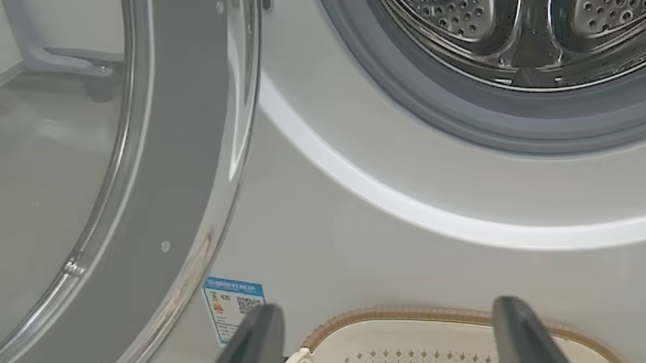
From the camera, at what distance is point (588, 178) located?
1.302 ft

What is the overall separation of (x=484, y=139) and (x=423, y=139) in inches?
1.80

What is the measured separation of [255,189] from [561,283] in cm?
26.7

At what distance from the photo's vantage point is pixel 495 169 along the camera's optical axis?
412 mm

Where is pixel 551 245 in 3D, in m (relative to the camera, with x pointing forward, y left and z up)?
(0.417, -0.185, -0.050)

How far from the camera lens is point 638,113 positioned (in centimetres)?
36.3

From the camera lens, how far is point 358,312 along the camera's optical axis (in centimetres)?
47.3

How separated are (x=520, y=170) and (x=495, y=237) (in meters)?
0.06

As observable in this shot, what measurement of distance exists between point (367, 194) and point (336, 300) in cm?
12.4

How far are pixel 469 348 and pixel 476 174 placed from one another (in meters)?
0.17

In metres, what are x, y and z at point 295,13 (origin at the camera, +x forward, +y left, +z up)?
(0.397, 0.016, 0.115)

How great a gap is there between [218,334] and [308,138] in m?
0.27

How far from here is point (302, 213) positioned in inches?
18.14

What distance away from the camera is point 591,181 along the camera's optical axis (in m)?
0.40

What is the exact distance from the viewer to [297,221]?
46.6cm

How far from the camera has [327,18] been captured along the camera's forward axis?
0.39 m

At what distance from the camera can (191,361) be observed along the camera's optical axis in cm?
61.6

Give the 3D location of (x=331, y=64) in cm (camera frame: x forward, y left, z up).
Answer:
(40.7, -0.8, 8.4)
